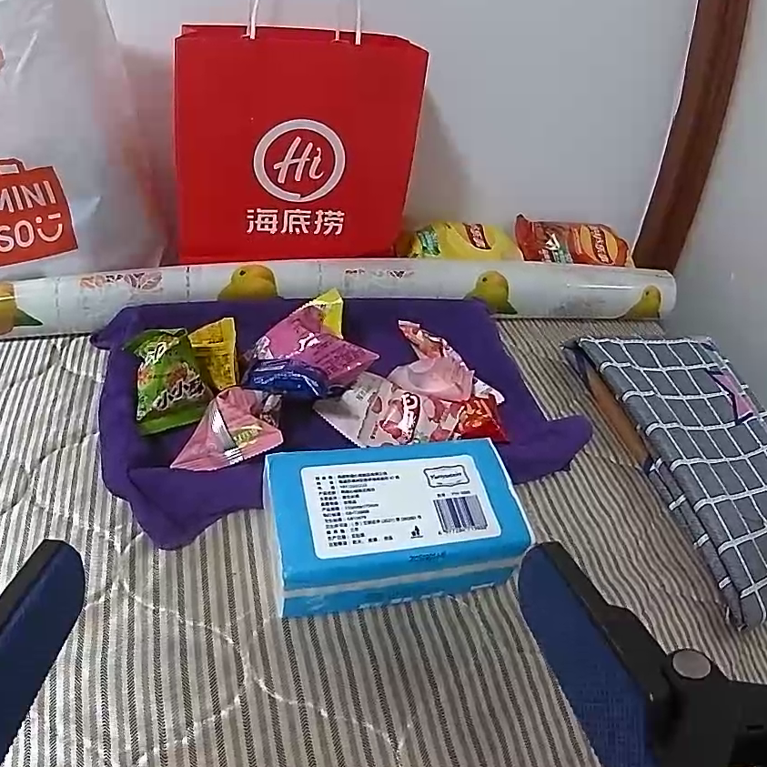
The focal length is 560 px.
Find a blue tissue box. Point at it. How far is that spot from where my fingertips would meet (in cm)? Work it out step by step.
Where the fingertips would meet: pixel (301, 536), depth ~ 13.1 cm
Blue tissue box: pixel (394, 524), depth ~ 31.4 cm
Forward = object depth - fingertip depth = 31.4 - 13.1 = 18.3 cm
Right of the fingertips ~ 5.4 cm
Down from the fingertips ~ 4.3 cm
Total distance = sqrt(forward**2 + right**2 + down**2) = sqrt(18.3**2 + 5.4**2 + 4.3**2) = 19.6 cm
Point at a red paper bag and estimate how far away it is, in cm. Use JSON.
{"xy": [298, 142], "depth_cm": 47.3}
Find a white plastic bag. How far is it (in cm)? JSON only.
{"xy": [12, 142], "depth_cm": 39.3}
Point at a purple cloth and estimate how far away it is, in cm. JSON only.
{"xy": [166, 488], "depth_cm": 35.0}
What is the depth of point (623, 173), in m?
0.677
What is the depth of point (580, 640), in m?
0.080
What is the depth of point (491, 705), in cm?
28.4
